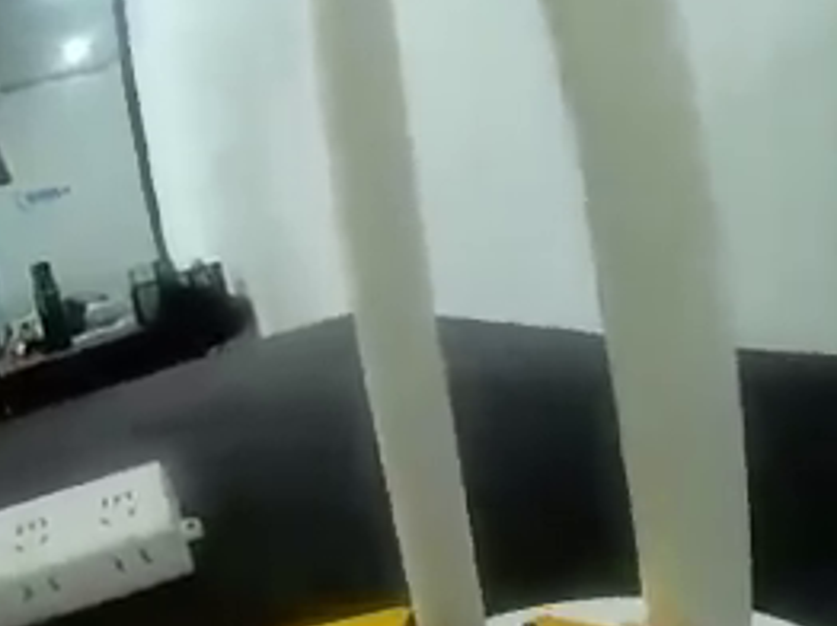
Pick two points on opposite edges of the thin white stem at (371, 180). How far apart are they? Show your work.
Real span ≈ 1.0 cm
Opposite edges: (333, 186), (412, 175)
Span in pixels = sqrt((412 - 333)^2 + (186 - 175)^2) = 80 px
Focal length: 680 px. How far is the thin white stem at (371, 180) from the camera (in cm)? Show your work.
Distance = focal length * real span / span in pixels = 680 * 1.0 / 80 = 8.5 cm
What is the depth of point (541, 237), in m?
0.570
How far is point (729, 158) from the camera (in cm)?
39.0
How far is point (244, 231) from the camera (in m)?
1.427
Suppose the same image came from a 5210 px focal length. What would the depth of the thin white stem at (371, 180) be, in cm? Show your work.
Distance = focal length * real span / span in pixels = 5210 * 1.0 / 80 = 65.1 cm
